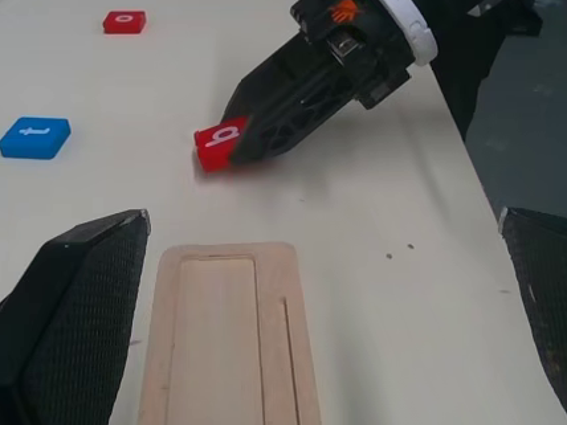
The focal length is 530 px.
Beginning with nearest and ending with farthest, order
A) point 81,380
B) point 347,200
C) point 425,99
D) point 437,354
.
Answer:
point 81,380
point 437,354
point 347,200
point 425,99

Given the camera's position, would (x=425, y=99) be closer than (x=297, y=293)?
No

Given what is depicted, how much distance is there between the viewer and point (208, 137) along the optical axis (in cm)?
29.8

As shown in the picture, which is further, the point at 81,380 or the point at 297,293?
the point at 297,293

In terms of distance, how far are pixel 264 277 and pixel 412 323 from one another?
0.072 metres

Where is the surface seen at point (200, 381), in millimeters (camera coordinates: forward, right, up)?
(210, -32, -67)

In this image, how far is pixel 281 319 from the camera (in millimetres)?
237

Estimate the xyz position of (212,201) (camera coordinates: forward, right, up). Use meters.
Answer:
(0.296, -0.040, 0.006)

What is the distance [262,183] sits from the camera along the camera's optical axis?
309mm

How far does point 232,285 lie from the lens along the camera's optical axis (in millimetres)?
251

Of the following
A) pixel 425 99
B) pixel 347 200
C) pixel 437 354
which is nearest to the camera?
pixel 437 354

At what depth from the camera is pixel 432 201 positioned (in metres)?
0.298

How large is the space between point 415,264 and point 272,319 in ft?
0.259

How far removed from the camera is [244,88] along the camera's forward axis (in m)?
0.312

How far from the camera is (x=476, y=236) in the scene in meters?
0.278

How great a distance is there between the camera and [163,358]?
0.217 m

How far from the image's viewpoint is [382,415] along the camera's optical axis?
0.666 ft

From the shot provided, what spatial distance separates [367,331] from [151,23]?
39.5 centimetres

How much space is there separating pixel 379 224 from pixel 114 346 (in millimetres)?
214

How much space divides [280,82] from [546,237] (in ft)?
0.724

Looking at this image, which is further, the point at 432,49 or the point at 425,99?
the point at 425,99

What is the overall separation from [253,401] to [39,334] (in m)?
0.154

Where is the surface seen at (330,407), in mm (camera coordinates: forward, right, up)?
(205, 18, -75)
